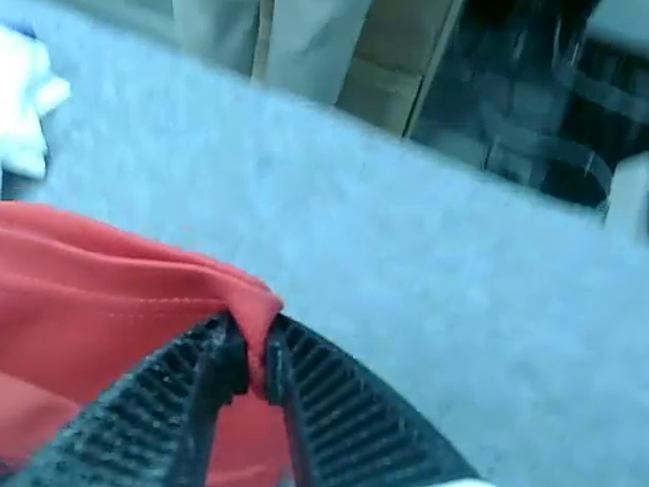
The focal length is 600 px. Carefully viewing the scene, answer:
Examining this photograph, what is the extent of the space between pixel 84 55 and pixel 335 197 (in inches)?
9.93

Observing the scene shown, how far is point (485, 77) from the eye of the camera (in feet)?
4.618

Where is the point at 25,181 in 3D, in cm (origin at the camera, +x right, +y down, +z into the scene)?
(-22.3, -4.7, 43.7)

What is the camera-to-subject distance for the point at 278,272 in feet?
1.381

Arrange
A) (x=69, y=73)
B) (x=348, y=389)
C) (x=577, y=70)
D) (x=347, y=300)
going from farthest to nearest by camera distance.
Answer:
(x=577, y=70)
(x=69, y=73)
(x=347, y=300)
(x=348, y=389)

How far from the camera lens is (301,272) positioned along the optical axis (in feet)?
1.387

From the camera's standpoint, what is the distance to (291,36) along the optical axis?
2.694 feet

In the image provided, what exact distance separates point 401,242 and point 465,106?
41.33 inches

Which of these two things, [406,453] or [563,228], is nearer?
[406,453]

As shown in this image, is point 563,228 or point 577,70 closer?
point 563,228

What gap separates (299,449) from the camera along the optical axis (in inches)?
3.75

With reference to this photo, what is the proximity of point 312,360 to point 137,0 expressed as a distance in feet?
5.292

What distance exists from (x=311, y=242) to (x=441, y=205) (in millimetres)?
104

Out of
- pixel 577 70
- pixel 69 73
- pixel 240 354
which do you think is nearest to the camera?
pixel 240 354

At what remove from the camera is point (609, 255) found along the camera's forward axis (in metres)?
0.450

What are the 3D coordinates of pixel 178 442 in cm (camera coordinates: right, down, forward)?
(-2.2, 3.0, 9.1)

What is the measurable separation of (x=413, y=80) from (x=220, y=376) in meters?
1.150

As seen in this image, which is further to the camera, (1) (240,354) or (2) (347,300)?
(2) (347,300)

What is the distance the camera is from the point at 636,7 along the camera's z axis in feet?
4.295

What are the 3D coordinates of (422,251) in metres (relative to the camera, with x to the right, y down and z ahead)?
(0.070, 0.006, 0.439)

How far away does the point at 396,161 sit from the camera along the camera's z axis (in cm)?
47.5

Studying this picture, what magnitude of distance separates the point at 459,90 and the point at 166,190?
1.119 meters

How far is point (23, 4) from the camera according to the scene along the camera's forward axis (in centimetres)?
52.0
